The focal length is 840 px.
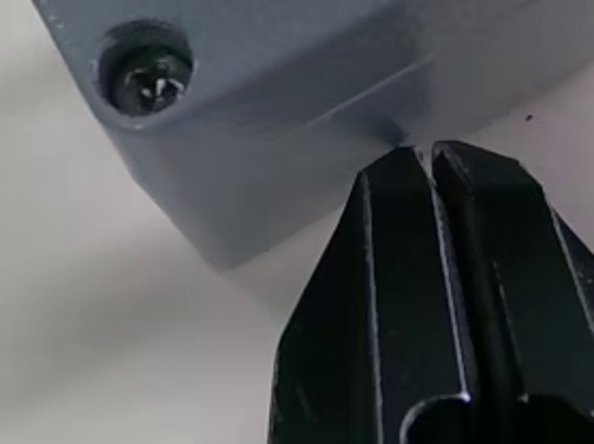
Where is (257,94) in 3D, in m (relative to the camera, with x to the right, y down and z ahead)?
(-0.003, -0.010, 0.066)

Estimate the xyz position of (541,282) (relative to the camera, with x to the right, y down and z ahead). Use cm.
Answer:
(2.0, 0.5, 6.9)

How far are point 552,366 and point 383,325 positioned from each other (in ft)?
0.044

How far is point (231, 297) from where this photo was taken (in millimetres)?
115

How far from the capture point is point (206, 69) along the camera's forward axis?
0.207 ft

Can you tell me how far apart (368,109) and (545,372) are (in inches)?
1.19

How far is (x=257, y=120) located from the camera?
2.81 inches

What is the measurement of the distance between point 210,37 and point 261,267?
0.056 metres

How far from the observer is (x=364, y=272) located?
73mm

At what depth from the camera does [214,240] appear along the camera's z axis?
9.8 centimetres

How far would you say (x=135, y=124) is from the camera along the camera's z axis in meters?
0.063

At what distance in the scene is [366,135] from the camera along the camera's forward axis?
8.7 centimetres

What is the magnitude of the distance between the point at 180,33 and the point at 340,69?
14mm

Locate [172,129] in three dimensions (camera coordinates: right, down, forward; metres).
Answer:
(-0.010, -0.007, 0.064)

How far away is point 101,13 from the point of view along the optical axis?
65 millimetres

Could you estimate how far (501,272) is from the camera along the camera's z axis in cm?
7.0
